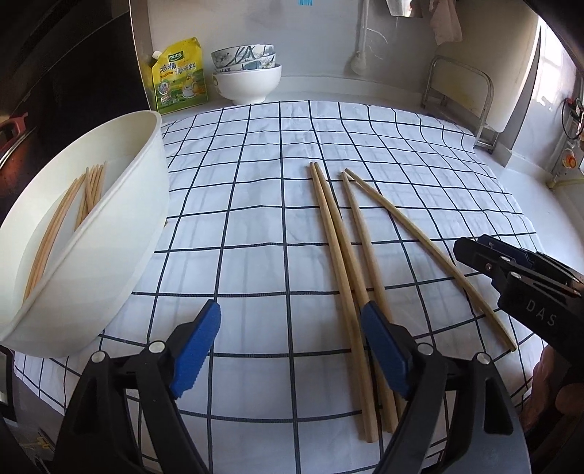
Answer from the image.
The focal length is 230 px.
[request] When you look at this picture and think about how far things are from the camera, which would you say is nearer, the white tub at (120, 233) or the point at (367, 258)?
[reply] The white tub at (120, 233)
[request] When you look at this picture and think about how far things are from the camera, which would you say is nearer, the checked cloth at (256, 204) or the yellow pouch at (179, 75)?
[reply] The checked cloth
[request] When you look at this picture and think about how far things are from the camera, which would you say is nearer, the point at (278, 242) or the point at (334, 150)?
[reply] The point at (278, 242)
